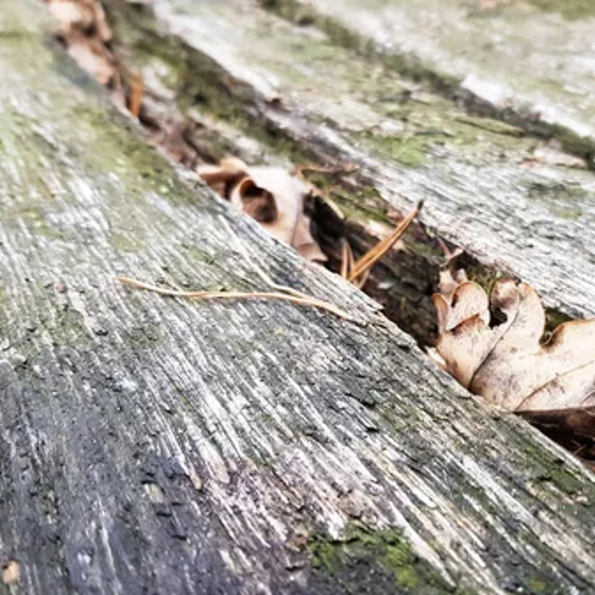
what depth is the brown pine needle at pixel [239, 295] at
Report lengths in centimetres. 25.0 cm
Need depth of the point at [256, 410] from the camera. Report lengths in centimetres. 21.9 cm
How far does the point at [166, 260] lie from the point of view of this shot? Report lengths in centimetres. 26.1 cm
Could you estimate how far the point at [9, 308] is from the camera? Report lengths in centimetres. 24.0 cm
